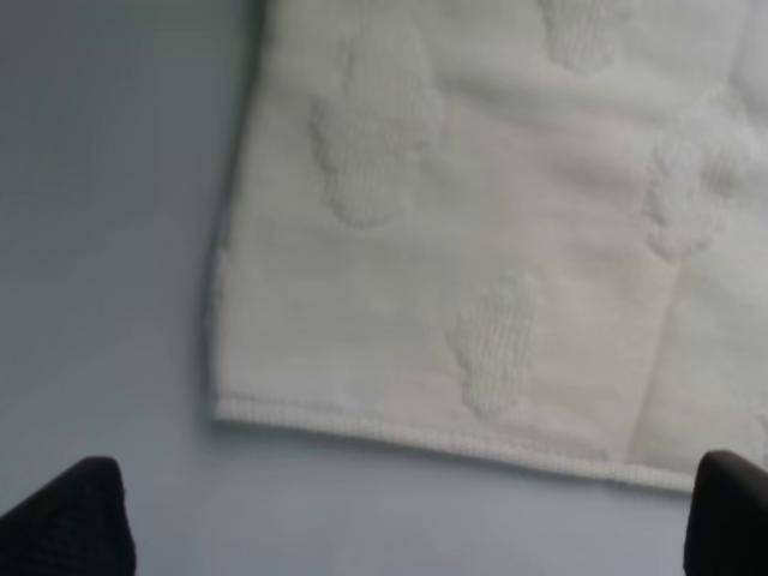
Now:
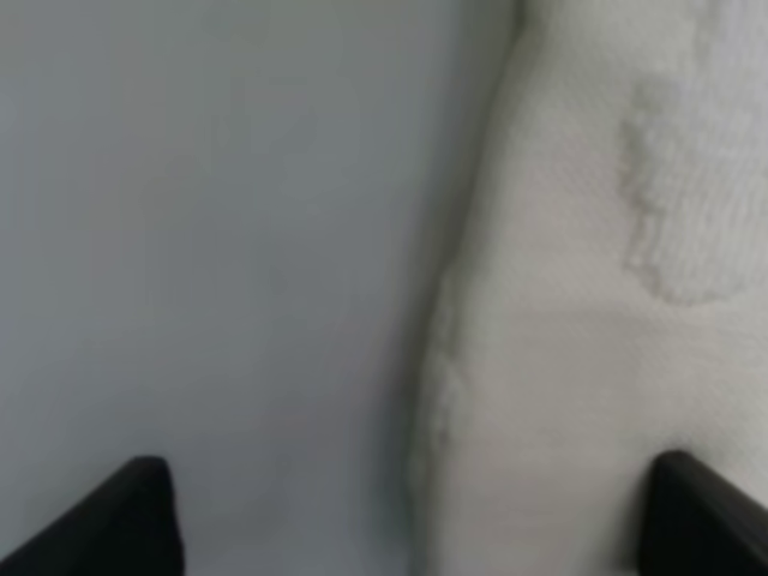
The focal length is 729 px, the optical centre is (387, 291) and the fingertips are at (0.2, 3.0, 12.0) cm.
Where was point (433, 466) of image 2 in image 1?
[215, 314]
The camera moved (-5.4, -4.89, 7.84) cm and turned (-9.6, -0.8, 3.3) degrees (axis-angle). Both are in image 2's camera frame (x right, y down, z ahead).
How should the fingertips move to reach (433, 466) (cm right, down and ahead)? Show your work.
Same point in image 1: (215, 314)
Lens distortion: small
Without the rotation = (215, 314) rotated by (9.6, 0.8, -3.3) degrees = (223, 201)
Parallax in y = 201 − 466 = -265 px
Pixels from centre = 201 − 291 = -90 px
Depth = (focal length × move down − pixels from centre × move ahead) / parallax = (729 × (-4.89) − (-90) × 7.84) / (-265) = (-3564.81 − (-705.6)) / (-265) = -2859.21 / (-265) = 10.8 cm
Right of the camera = (x − centre x) × depth / focal length = (433 − 387) × 10.8 / 729 = 0.7 cm
Down from the camera = (y − centre y) × depth / focal length = (466 − 291) × 10.8 / 729 = 2.6 cm
Offset = (right, down, depth) − fingertips = (0.7, 2.6, 10.8) − (0.2, 3.0, 12.0) = (0.5, -0.4, -1.2) cm
If I closed now, would that point be between the fingertips? yes
